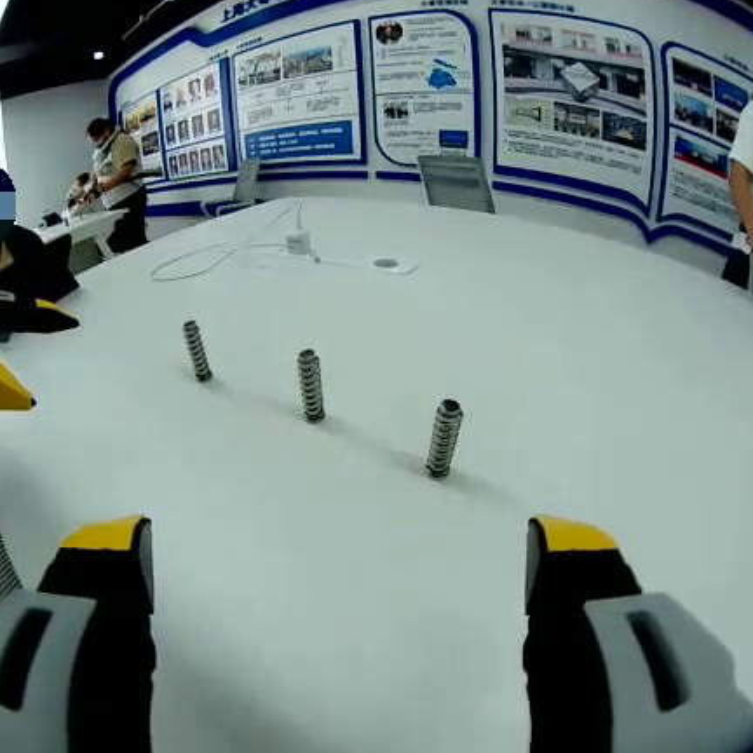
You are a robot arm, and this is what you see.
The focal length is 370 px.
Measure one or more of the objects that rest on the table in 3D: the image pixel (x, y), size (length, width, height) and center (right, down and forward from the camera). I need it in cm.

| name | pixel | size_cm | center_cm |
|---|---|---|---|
| metal spring | [448, 413] | [1.5, 0.9, 5.8] | [4.1, 4.2, 22.0] |

